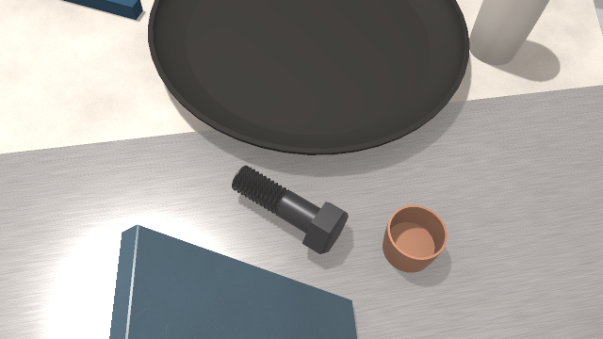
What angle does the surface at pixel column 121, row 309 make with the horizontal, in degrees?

41°

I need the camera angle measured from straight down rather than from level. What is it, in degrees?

32°

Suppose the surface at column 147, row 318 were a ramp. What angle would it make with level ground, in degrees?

49°

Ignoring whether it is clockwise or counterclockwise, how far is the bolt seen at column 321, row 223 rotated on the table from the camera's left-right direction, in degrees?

33°

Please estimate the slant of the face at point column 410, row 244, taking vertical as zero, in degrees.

90°

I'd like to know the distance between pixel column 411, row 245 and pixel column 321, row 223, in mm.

54mm

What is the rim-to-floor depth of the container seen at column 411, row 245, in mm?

16mm

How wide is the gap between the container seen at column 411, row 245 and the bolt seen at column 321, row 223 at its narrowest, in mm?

21mm

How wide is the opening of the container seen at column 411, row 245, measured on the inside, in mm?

28mm

